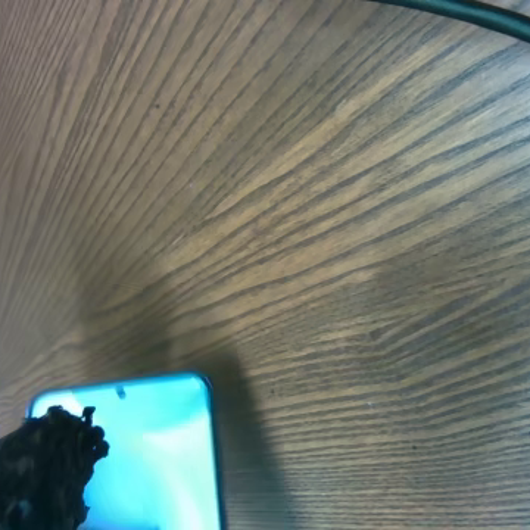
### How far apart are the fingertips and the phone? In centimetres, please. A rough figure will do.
14

